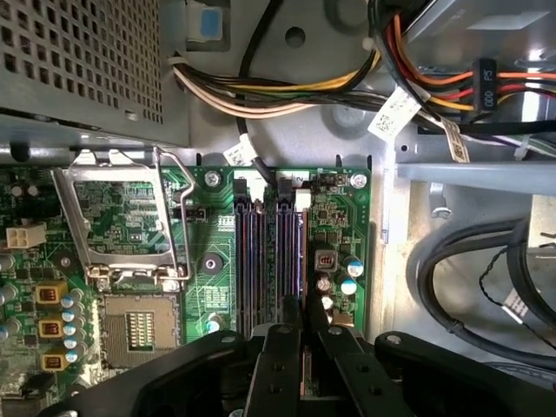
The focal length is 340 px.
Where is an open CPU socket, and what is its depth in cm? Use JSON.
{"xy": [140, 317], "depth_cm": 18.0}
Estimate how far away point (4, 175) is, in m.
0.17
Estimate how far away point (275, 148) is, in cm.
17.7
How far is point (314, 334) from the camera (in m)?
0.12
